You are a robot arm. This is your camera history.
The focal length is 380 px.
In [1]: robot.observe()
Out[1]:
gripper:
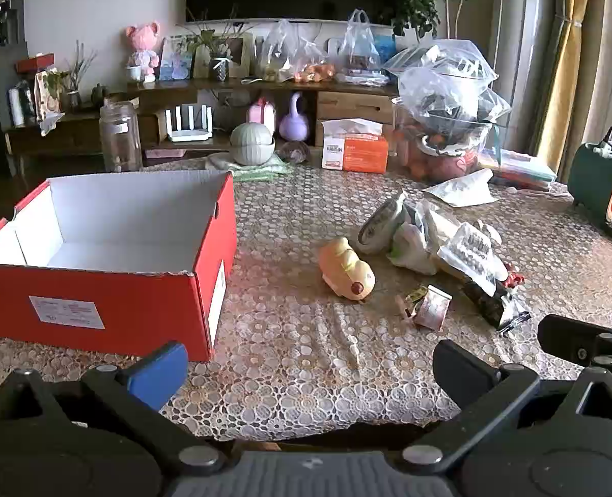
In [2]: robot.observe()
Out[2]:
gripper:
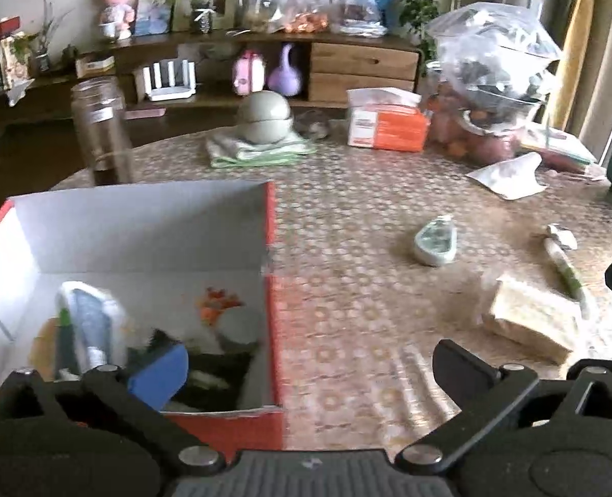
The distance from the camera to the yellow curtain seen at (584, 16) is 116 cm.
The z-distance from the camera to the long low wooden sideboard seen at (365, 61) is 161 cm.
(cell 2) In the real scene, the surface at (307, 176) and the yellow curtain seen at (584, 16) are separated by 173 cm, point to point.
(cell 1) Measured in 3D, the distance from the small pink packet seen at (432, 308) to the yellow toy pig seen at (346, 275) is 10 cm.
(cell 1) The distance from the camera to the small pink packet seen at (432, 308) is 39 cm.
